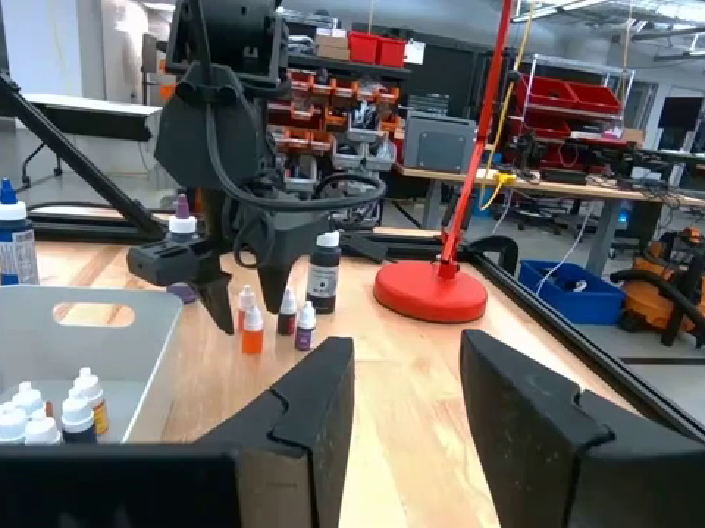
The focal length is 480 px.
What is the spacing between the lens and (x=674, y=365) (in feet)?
7.965

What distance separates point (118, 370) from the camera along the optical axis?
376 mm

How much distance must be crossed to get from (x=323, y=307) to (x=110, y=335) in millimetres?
234

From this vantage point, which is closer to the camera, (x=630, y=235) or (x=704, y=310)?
(x=704, y=310)

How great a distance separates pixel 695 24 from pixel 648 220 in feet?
9.408

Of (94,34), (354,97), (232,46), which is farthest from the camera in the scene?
(94,34)

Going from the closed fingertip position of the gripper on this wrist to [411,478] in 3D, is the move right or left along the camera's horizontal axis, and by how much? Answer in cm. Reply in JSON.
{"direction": "right", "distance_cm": 2.7}

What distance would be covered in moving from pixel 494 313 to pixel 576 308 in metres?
2.444

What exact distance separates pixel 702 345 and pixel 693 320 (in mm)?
229

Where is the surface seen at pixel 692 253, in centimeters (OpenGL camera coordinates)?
(188.4, 6.1, -256.4)

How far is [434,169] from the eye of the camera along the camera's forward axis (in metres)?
2.456

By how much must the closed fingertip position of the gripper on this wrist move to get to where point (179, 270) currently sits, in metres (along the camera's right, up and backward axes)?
(-0.140, 0.015, -0.242)

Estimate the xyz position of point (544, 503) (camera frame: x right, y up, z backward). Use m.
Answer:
(0.028, -0.035, -0.067)

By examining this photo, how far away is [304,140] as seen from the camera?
2.412 m

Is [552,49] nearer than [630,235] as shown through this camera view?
No

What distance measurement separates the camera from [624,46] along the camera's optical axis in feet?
16.031

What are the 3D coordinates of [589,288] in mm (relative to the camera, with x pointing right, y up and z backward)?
(1489, -153, -2930)

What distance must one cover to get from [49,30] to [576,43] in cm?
530.1

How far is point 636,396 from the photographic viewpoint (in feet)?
1.434

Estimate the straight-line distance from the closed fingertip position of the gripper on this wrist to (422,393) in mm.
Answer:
325

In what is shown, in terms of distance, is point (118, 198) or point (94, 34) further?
point (94, 34)

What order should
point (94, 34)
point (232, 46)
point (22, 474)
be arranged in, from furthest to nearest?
point (94, 34)
point (232, 46)
point (22, 474)

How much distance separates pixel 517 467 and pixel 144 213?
2.296 feet

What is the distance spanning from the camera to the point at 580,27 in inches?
193.84

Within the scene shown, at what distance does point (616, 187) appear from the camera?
2.806 metres

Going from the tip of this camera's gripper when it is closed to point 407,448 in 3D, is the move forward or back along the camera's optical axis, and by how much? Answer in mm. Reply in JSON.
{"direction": "forward", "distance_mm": 236}

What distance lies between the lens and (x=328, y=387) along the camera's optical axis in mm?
74
